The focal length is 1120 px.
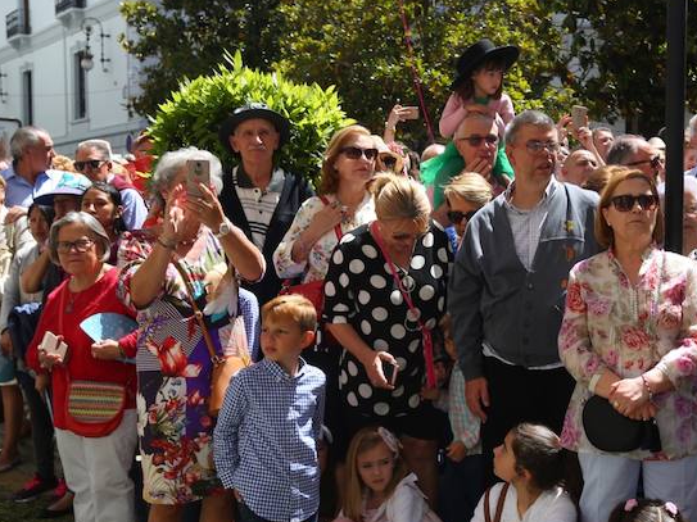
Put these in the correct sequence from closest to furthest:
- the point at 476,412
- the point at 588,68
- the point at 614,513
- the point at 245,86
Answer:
1. the point at 614,513
2. the point at 476,412
3. the point at 245,86
4. the point at 588,68

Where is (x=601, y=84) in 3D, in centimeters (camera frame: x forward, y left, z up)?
(1071, -245, 172)

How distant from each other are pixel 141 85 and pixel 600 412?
22.5 meters

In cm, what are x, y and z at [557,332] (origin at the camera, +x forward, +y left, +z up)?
(447, -85, -29)

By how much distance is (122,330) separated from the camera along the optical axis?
537 centimetres

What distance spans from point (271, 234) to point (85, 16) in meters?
31.6

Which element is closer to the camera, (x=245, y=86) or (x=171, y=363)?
(x=171, y=363)

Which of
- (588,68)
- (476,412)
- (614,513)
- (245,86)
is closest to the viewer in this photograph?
(614,513)

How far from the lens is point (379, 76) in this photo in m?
14.0

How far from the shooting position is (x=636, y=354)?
13.3ft

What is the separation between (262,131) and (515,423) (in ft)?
6.91

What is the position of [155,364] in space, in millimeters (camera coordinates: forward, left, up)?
(4863, 824, -447)

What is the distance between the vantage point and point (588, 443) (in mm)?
4119

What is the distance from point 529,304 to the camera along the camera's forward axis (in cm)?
449

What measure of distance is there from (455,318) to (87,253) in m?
1.89

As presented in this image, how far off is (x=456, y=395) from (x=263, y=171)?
1662mm

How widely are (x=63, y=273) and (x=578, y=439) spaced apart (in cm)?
360

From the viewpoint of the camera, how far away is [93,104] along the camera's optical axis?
35.9 m

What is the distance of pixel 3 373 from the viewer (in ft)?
24.5

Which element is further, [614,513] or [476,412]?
[476,412]

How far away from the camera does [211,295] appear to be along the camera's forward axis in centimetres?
488

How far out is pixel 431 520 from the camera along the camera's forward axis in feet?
16.1
